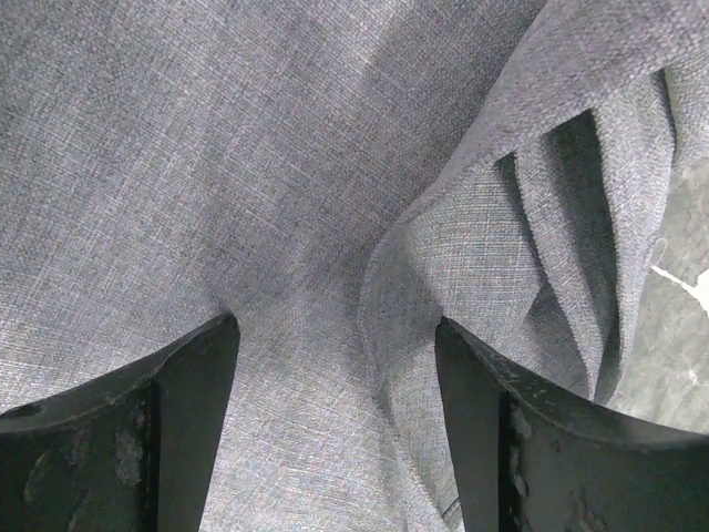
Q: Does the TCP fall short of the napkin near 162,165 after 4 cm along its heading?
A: no
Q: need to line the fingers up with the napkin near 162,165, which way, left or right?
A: For the napkin near 162,165, it's left.
